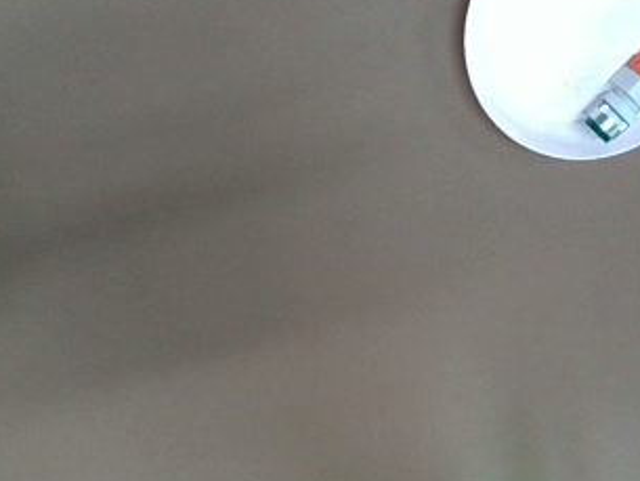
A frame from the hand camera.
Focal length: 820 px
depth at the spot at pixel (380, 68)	57.0 cm
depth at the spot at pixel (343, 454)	71.3 cm
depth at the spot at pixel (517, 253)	63.4 cm
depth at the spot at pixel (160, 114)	58.1 cm
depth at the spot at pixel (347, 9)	55.3 cm
